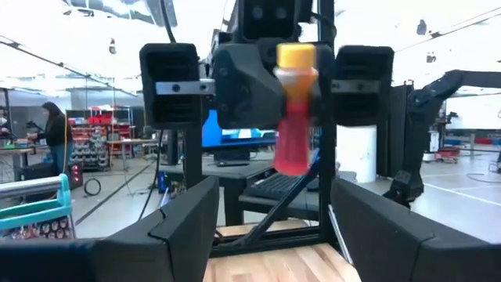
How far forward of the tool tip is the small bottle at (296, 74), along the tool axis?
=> Still 0.8 inches.
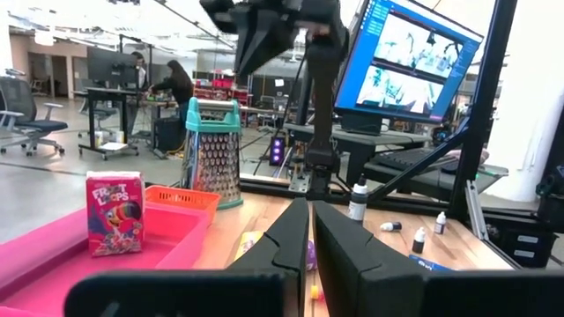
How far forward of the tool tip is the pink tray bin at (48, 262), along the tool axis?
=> Still 8.0 inches.
